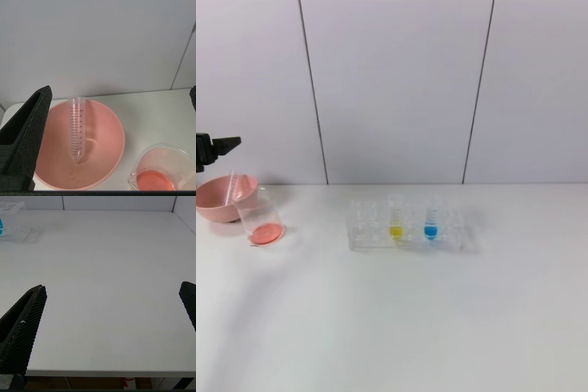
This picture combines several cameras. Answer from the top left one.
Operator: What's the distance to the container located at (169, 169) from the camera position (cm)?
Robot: 28.7 centimeters.
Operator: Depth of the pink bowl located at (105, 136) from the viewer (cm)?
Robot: 32.2 centimeters.
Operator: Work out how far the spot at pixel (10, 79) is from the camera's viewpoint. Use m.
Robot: 0.354 meters.
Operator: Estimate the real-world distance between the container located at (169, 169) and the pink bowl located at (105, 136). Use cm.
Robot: 12.1 centimeters.
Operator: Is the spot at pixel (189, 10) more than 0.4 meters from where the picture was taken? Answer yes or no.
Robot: No.
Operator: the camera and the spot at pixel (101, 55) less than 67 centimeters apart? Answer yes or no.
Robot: Yes.
